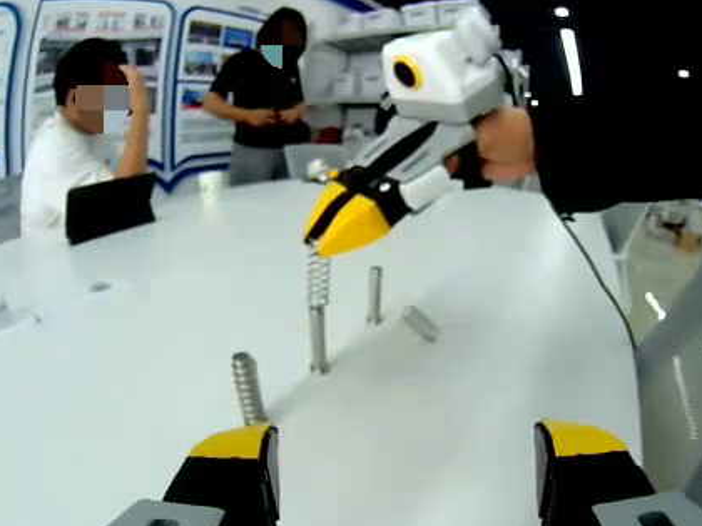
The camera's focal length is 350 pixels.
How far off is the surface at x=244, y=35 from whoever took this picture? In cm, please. 213.9 centimeters
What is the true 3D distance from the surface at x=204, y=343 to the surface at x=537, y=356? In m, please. 0.312 meters
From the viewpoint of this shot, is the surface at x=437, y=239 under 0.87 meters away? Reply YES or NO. YES
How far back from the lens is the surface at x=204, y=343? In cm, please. 30.9 centimeters
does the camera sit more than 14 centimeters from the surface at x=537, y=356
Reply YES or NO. YES
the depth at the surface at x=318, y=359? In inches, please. 10.7 inches
